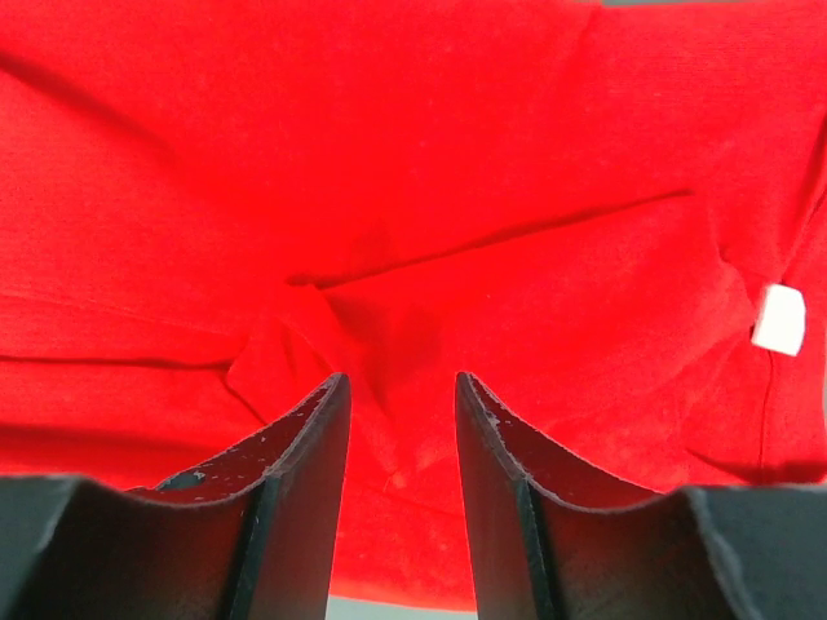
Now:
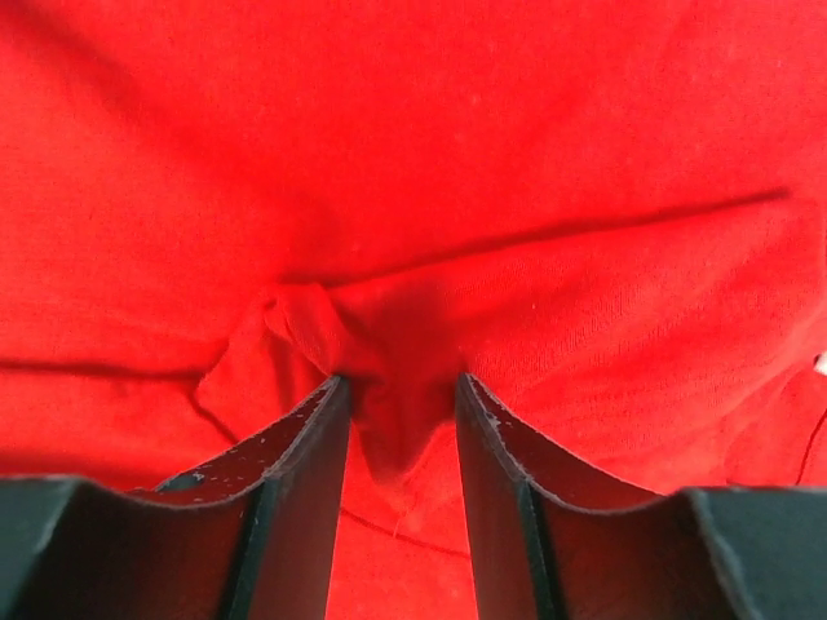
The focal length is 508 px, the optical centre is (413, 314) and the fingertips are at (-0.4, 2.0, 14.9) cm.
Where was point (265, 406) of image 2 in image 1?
[282, 388]
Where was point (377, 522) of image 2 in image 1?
[375, 487]
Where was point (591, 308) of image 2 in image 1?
[537, 296]
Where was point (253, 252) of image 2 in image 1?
[258, 262]
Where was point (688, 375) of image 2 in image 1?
[621, 347]
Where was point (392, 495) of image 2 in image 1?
[382, 459]
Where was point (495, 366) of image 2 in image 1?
[464, 349]
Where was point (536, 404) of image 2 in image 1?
[501, 379]
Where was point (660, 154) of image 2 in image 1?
[573, 169]
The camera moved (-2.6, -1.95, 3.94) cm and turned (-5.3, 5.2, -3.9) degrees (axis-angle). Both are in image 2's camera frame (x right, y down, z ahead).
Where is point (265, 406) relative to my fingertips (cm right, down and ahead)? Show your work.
Same point in image 1: (282, 388)
Lens distortion: small
Corrected for the turn = (282, 388) rotated by (5.3, -5.2, 3.9) degrees = (230, 331)
Disparity in y = 331 - 406 = -75 px
Pixels from centre = 331 - 314 = 17 px
Depth = (focal length * move down - pixels from centre * move ahead) / disparity = (508 * (-1.95) - 17 * 3.94) / (-75) = (-990.6 - 66.98) / (-75) = -1057.58 / (-75) = 14.1 cm
Right of the camera = (x - centre x) * depth / focal length = (265 - 413) * 14.1 / 508 = -4.1 cm
Down from the camera = (y - centre y) * depth / focal length = (406 - 314) * 14.1 / 508 = 2.6 cm
Offset = (right, down, depth) - fingertips = (-4.1, 2.6, 14.1) - (-0.4, 2.0, 14.9) = (-3.7, 0.6, -0.8) cm
Between the fingers? maybe
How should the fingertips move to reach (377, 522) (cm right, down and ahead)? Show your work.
Same point in image 1: (375, 487)
Lens distortion: small
Corrected for the turn = (375, 487) rotated by (5.3, -5.2, 3.9) degrees = (320, 433)
Disparity in y = 433 - 522 = -89 px
Pixels from centre = 433 - 314 = 119 px
Depth = (focal length * move down - pixels from centre * move ahead) / disparity = (508 * (-1.95) - 119 * 3.94) / (-89) = (-990.6 - 468.86) / (-89) = -1459.46 / (-89) = 16.4 cm
Right of the camera = (x - centre x) * depth / focal length = (377 - 413) * 16.4 / 508 = -1.2 cm
Down from the camera = (y - centre y) * depth / focal length = (522 - 314) * 16.4 / 508 = 6.7 cm
Offset = (right, down, depth) - fingertips = (-1.2, 6.7, 16.4) - (-0.4, 2.0, 14.9) = (-0.8, 4.7, 1.5) cm
Between the fingers? no
